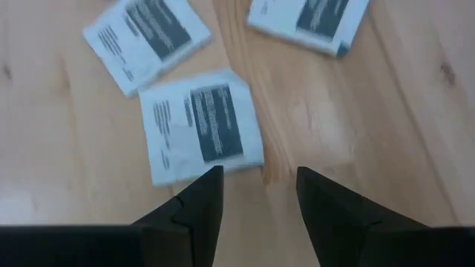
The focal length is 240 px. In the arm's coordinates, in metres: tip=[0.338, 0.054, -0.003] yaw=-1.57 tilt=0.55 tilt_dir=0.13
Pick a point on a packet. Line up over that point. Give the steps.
Packet: at (200, 127)
Spot straight below the gripper: (262, 175)
Gap right in the image ≈ -0.030 m
Gap up in the image ≈ 0.023 m
Image right, in the arm's axes = (cos(yaw), sin(yaw)) = (cos(-1.57), sin(-1.57)) = (0.001, -1.000)
Image up, in the arm's axes = (-sin(yaw), cos(yaw)) = (1.000, 0.001)
Move = gap right × image right + gap up × image up = -0.030 × (0.001, -1.000) + 0.023 × (1.000, 0.001) = (0.023, 0.030) m
Target = tip + move = (0.338, 0.054) + (0.023, 0.030) = (0.361, 0.084) m
Length of the move = √(0.023² + 0.030²) = 0.038 m
Lined up before the move (within 0.02 m)? 0.038 ≥ 0.02, so no
